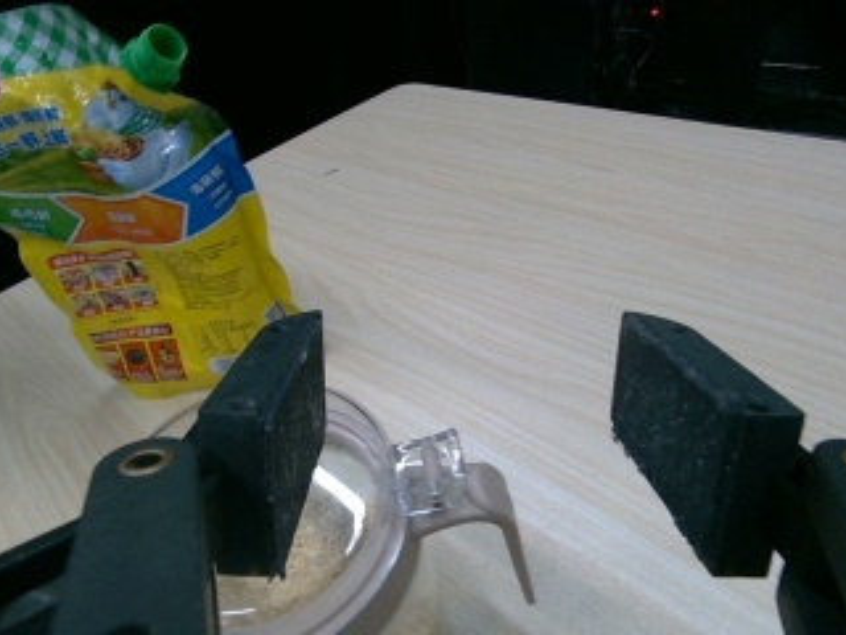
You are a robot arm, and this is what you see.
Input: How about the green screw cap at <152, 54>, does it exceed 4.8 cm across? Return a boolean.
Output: false
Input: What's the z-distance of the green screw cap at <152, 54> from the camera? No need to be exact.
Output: 23 cm
